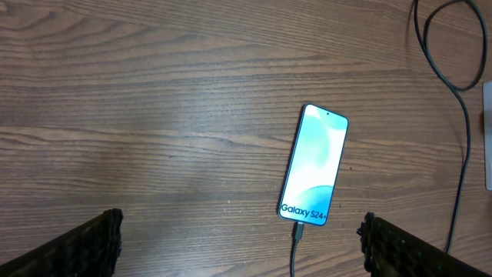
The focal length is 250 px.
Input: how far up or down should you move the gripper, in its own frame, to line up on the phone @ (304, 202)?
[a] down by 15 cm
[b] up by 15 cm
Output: [a] down by 15 cm
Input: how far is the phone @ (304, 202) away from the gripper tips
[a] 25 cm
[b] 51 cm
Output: [a] 25 cm
